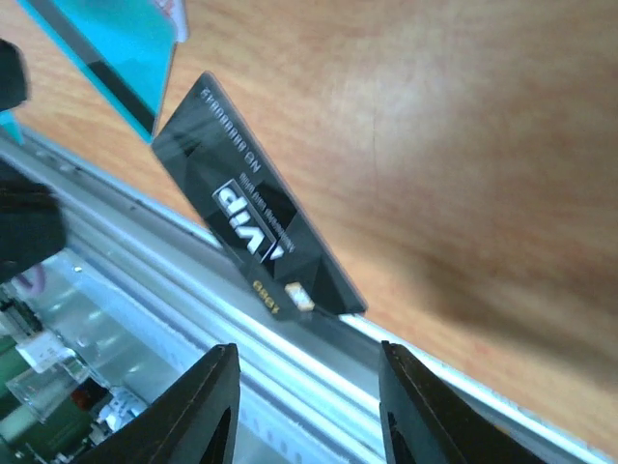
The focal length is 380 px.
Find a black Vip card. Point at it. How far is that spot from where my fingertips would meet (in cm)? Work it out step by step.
Where the fingertips would meet: at (308, 364), depth ≈ 9.5 cm
Black Vip card: at (207, 149), depth ≈ 12.1 cm
Forward = object depth − fingertip depth = 12.1 − 9.5 = 2.6 cm
Right of the fingertips ≈ -3.2 cm
Down from the fingertips ≈ -5.9 cm
Distance = √(forward² + right² + down²) = √(2.6² + (-3.2)² + (-5.9)²) = 7.2 cm
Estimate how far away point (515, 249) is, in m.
0.08
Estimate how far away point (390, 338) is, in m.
0.12
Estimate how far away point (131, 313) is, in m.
0.27
